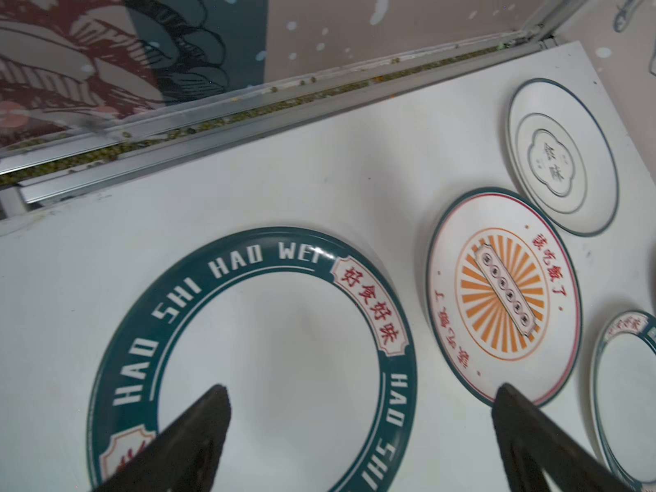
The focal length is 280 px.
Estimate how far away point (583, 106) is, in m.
0.352
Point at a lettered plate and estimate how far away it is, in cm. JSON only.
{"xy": [275, 316], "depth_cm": 18.3}
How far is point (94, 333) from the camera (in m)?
0.151
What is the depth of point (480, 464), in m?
0.218
